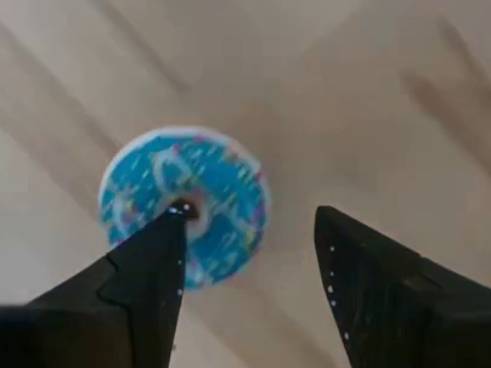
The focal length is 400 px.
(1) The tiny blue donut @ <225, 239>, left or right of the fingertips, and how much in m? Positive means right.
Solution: -0.009
